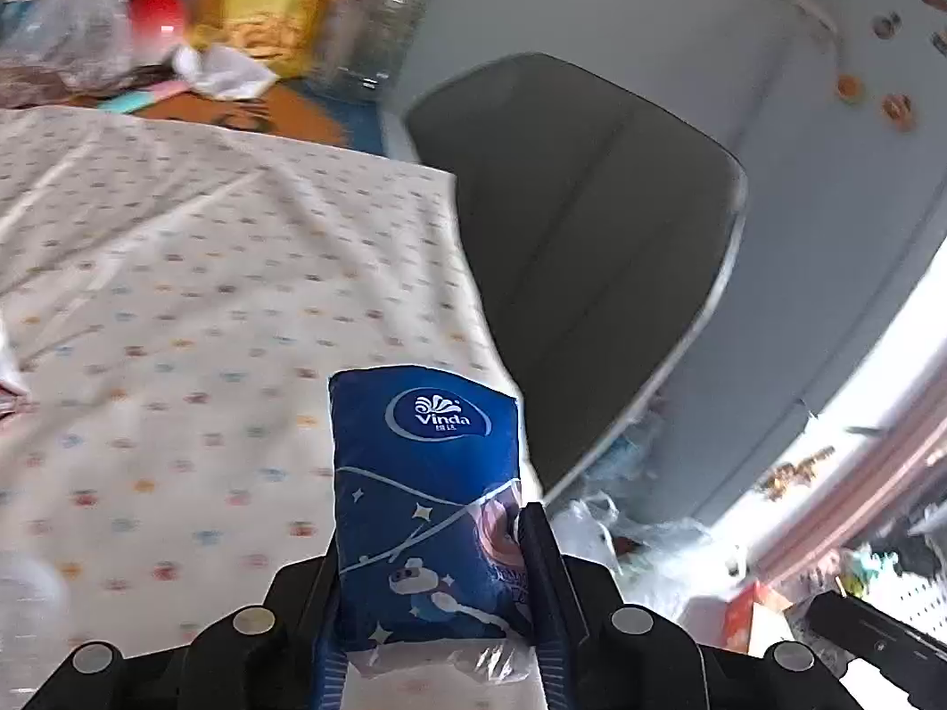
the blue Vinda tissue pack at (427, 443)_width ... 3.3 centimetres
